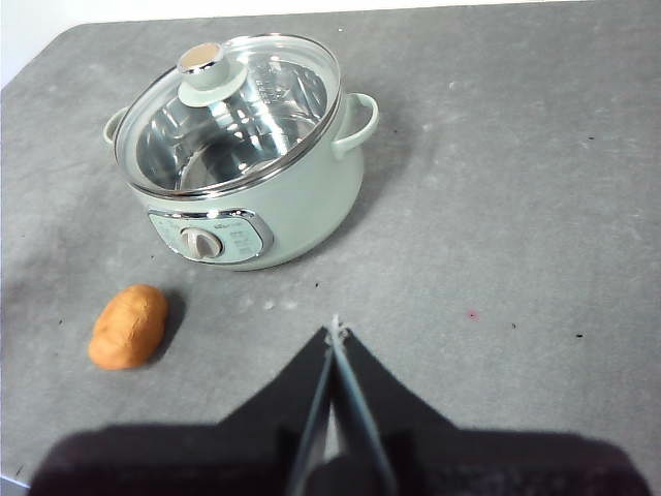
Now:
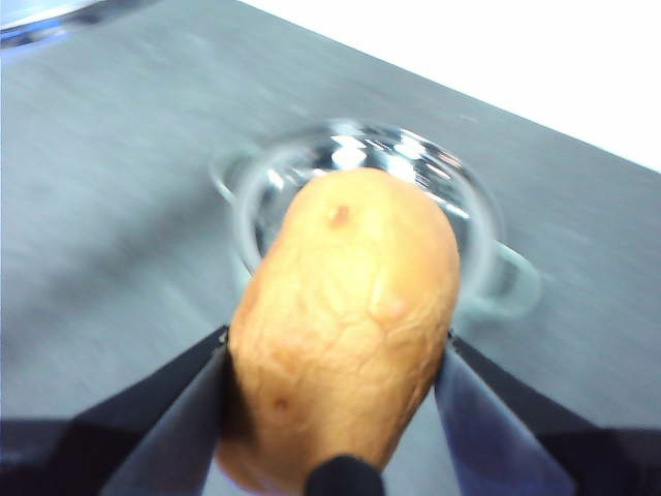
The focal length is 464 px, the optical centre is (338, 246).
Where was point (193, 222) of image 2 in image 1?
[119, 205]
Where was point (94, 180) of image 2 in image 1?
[31, 205]
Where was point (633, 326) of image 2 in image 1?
[520, 136]
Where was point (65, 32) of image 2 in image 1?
out of view
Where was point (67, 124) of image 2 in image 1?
[0, 173]
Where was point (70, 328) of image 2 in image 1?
[37, 319]
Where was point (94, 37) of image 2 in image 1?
[7, 100]
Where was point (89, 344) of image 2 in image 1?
[54, 326]
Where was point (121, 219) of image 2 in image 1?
[59, 226]
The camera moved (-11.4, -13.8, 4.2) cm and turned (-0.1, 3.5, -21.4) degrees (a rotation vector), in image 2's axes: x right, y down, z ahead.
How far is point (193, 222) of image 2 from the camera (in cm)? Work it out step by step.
Same point in image 1: (119, 205)
Lens distortion: small
Without the rotation = (119, 205) rotated by (0.1, -3.5, 21.4) degrees = (115, 118)
Disparity in y = 118 - 222 = -104 px
Pixels from centre = 118 - 246 = -128 px
Depth = (focal length * move down - pixels from centre * move ahead) / disparity = (464 * (-13.8) - (-128) * 4.2) / (-104) = (-6403.2 - (-537.6)) / (-104) = -5865.6 / (-104) = 56.4 cm
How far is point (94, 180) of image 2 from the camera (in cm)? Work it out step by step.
Same point in image 1: (31, 205)
Lens distortion: small
Without the rotation = (31, 205) rotated by (0.1, -3.5, 21.4) degrees = (28, 83)
Disparity in y = 83 - 180 = -97 px
Pixels from centre = 83 - 246 = -163 px
Depth = (focal length * move down - pixels from centre * move ahead) / disparity = (464 * (-13.8) - (-163) * 4.2) / (-97) = (-6403.2 - (-684.6)) / (-97) = -5718.6 / (-97) = 59.0 cm
